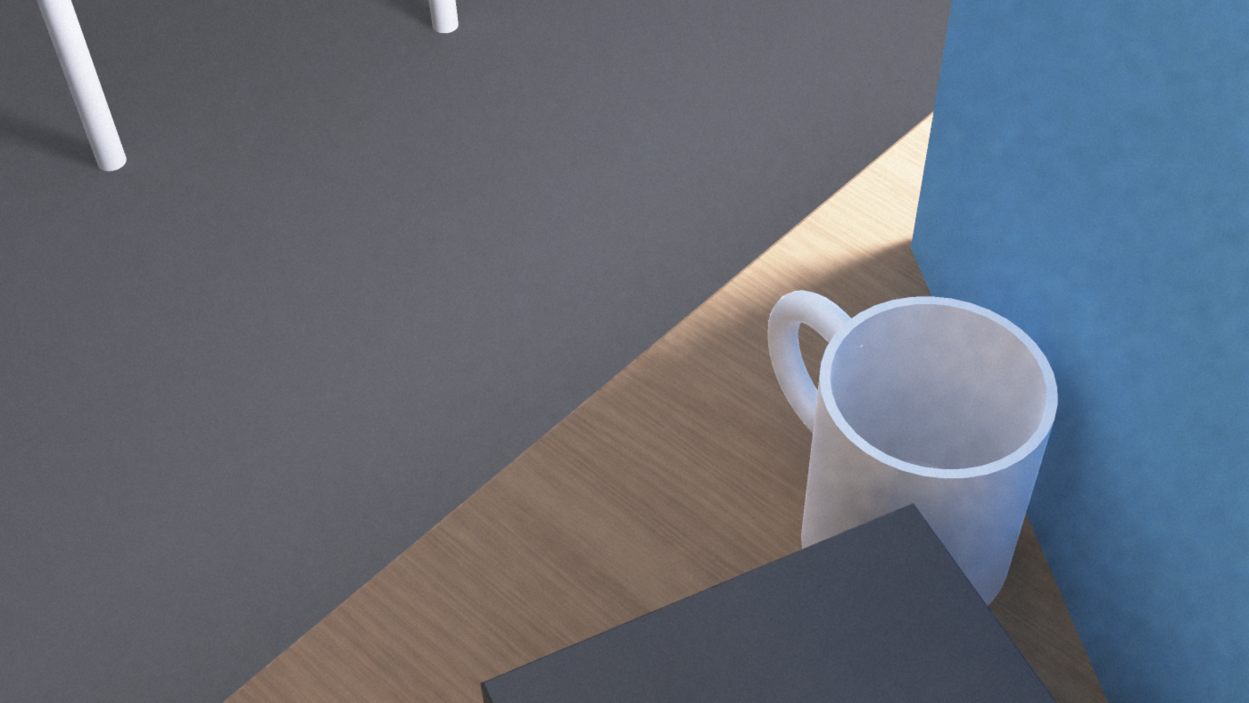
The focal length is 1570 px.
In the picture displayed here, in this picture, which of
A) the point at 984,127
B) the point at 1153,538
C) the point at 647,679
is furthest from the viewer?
the point at 984,127

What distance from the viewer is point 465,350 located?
139.0 centimetres

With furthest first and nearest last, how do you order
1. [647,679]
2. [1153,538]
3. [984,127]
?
[984,127] > [1153,538] > [647,679]

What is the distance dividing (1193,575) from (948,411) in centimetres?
11.4

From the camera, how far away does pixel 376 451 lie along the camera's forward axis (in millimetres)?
1318

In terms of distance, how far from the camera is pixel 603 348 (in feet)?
4.553

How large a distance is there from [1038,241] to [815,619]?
14.8cm

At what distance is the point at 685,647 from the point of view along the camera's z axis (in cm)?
37.7

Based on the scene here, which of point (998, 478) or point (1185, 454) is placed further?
point (998, 478)

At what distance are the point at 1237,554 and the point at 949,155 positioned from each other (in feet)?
0.652

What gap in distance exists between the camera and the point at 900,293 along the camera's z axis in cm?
57.4

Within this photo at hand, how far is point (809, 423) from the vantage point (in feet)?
1.670

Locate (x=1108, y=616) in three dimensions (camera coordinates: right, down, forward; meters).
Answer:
(0.140, 0.077, 0.454)

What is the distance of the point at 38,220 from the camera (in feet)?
4.947

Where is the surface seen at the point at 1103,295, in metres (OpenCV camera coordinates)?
(0.129, -0.015, 0.423)

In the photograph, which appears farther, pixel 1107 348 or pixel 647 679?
pixel 1107 348

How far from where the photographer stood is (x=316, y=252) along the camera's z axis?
4.832 feet

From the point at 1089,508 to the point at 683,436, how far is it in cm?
13.9

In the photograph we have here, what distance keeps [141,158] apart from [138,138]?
0.101ft

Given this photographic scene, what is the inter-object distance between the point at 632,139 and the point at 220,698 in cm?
68.9

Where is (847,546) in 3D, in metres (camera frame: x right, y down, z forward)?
(0.056, 0.049, 0.395)

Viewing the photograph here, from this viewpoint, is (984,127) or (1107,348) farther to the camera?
(984,127)

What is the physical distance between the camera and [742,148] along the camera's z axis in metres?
1.555
